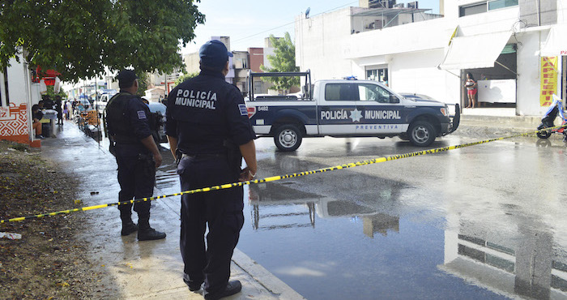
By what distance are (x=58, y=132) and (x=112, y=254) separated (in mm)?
20387

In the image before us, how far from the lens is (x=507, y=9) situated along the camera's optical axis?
21.4m

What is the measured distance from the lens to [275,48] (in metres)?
53.1

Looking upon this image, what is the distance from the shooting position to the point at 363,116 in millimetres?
13398

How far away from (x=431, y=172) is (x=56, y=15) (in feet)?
23.6

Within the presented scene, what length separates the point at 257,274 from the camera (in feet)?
15.1

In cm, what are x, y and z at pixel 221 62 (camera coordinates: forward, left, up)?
(395, 47, 66)

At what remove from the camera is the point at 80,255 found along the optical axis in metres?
5.29

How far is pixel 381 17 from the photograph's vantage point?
40938 mm

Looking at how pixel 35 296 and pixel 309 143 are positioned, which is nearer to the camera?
pixel 35 296

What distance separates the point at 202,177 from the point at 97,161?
382 inches

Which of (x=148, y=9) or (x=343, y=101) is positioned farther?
(x=343, y=101)

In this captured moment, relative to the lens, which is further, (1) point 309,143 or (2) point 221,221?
(1) point 309,143

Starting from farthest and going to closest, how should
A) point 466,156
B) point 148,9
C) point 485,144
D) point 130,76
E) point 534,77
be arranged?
1. point 534,77
2. point 485,144
3. point 466,156
4. point 148,9
5. point 130,76

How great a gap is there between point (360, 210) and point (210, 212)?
11.4 ft

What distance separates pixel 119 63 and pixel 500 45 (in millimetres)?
16528

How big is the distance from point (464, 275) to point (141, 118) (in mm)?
3512

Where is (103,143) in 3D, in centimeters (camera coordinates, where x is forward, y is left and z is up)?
(1784, 619, 21)

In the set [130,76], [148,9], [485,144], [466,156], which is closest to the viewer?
[130,76]

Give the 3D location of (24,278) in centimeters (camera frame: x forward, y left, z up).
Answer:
(444, 221, -110)

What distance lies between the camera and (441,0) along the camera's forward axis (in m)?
37.7

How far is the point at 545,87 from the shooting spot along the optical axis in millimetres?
19984

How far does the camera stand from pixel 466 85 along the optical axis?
2291 centimetres
